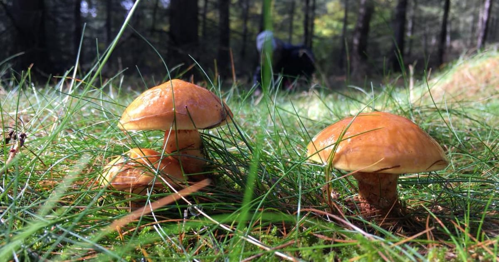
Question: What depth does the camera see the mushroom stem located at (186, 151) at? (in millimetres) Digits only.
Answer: 250

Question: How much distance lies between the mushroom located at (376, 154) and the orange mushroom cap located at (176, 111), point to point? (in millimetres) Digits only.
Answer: 115

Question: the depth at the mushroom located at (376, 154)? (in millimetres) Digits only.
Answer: 179

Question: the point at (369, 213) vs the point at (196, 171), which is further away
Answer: point at (196, 171)

